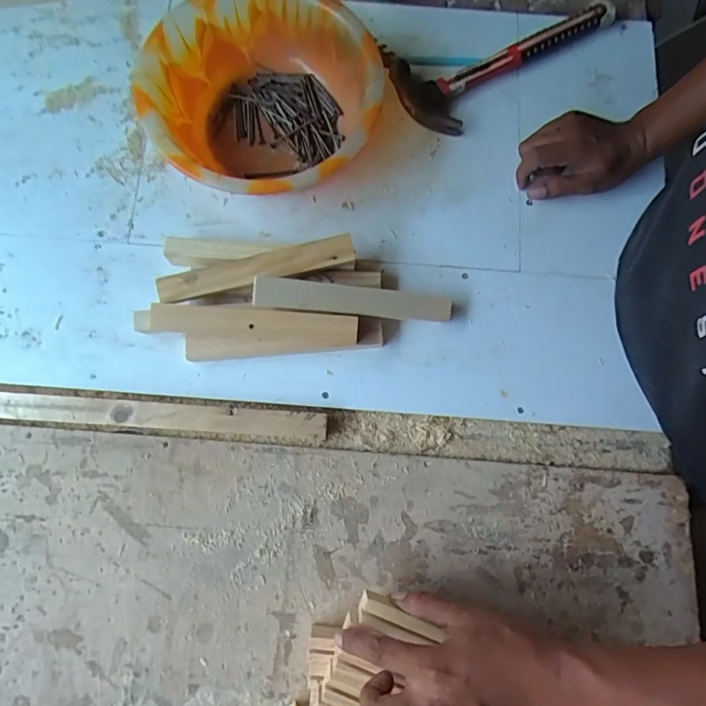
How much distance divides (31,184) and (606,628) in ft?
2.421

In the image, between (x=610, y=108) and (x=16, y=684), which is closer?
(x=16, y=684)

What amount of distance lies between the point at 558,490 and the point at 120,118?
0.617m

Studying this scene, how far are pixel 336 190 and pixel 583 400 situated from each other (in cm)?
33.5

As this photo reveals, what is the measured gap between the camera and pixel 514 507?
0.439 metres

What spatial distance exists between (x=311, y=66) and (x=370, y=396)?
360 mm

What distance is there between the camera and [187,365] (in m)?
0.449

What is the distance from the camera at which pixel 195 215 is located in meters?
0.487

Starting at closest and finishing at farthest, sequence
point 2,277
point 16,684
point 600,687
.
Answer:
1. point 600,687
2. point 16,684
3. point 2,277

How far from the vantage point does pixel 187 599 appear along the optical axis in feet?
1.335

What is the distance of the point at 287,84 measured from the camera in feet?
1.678

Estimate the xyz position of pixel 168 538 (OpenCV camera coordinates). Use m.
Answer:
(-0.173, 0.174, 0.417)

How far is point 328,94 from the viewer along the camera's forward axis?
0.499 m

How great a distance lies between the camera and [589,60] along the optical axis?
0.543 m

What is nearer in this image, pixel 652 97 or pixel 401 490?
pixel 401 490

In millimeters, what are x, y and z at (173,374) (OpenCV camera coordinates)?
(-182, 22, 449)

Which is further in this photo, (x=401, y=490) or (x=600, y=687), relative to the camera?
(x=401, y=490)

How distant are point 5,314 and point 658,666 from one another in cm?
62.2

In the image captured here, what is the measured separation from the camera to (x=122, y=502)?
42.2cm

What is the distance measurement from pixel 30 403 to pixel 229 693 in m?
0.327

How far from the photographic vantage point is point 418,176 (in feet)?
1.664

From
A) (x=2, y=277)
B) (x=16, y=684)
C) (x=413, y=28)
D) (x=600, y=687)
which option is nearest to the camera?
(x=600, y=687)

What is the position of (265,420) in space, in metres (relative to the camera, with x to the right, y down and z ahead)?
(-0.085, 0.065, 0.432)
